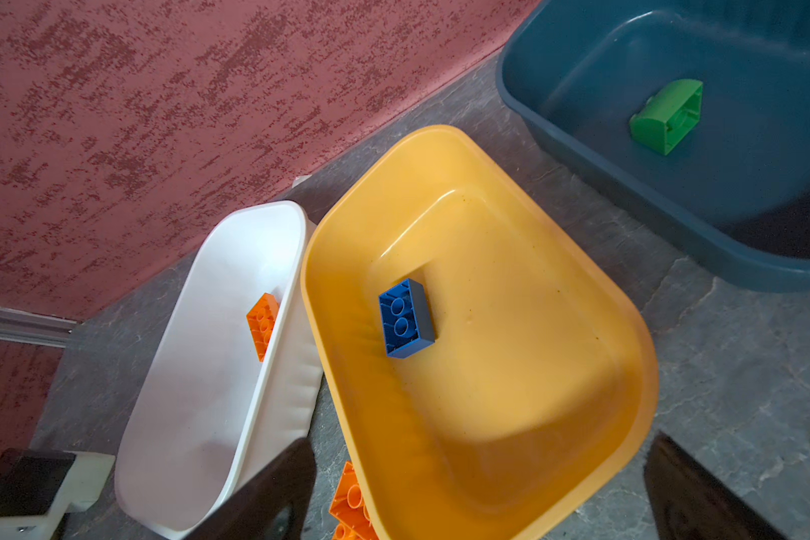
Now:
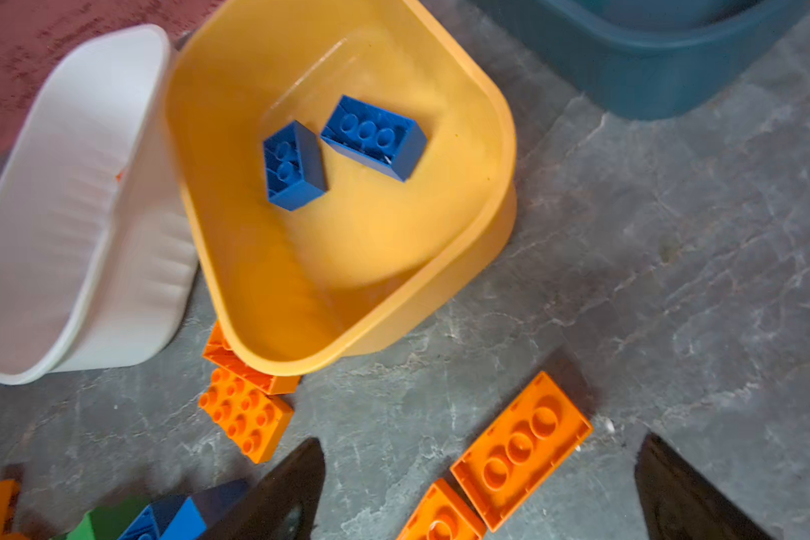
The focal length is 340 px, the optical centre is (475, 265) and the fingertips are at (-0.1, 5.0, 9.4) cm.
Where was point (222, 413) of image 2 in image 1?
out of view
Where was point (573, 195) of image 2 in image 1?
[693, 363]
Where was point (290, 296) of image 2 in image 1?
[413, 458]
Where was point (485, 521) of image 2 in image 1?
out of view
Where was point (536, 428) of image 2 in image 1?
out of view
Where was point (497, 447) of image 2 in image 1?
out of view
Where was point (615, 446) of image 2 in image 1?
out of view
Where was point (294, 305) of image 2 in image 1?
[418, 469]
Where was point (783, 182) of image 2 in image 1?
out of view
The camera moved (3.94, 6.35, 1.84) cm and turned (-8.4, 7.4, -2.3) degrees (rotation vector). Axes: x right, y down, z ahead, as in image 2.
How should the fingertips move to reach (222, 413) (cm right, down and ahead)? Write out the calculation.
In image 1: out of view, so can't triangulate
Depth by eye ≈ 21.2 cm
Right of the camera ≈ -15.8 cm
Down from the camera ≈ 8.6 cm
From the fingertips = (right, down, depth) - fingertips = (-15.8, 8.6, 21.2) - (-0.1, 5.0, 9.4) = (-15.7, 3.6, 11.8) cm
Between the fingers? no
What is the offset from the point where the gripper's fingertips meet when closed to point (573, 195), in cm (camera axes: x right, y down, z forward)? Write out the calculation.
In image 1: (693, 363)
Lens distortion: small, but non-square pixels can throw off triangulation
Depth by eye ≈ 19.1 cm
Right of the camera ≈ 5.5 cm
Down from the camera ≈ -3.7 cm
From the fingertips = (right, down, depth) - fingertips = (5.5, -3.7, 19.1) - (-0.1, 5.0, 9.4) = (5.6, -8.7, 9.7) cm
Between the fingers? no
